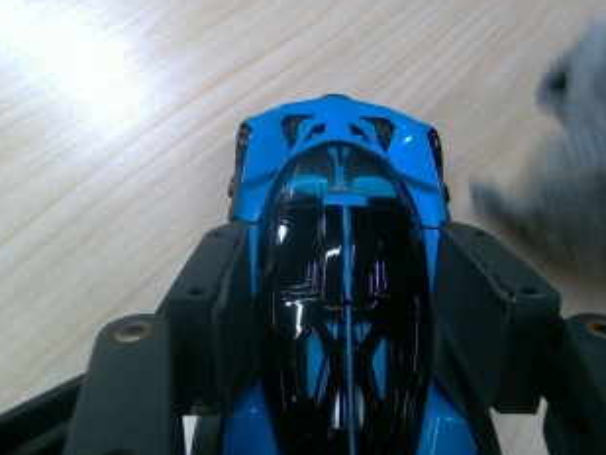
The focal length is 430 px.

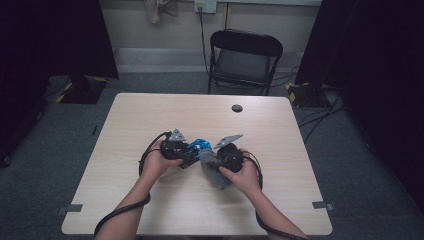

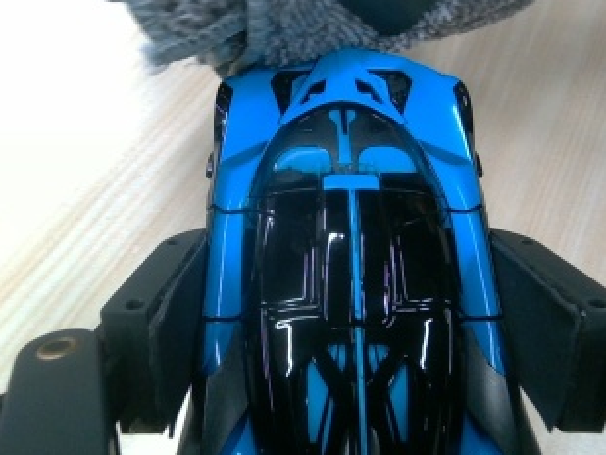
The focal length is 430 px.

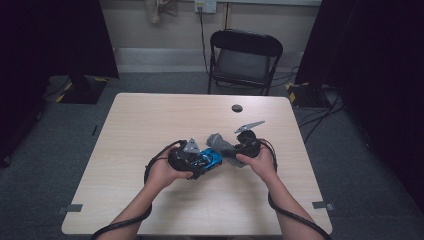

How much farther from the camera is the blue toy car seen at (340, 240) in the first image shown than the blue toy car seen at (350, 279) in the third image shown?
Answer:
2.2 centimetres
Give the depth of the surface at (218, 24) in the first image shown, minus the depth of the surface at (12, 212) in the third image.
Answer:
3.3 centimetres
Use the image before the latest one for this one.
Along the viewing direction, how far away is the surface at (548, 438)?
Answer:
12.5 centimetres
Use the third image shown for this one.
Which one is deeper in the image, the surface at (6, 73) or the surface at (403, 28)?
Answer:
the surface at (6, 73)
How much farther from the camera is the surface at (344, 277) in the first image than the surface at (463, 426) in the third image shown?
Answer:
2.2 centimetres
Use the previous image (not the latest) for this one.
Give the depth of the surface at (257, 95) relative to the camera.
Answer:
10.0 centimetres
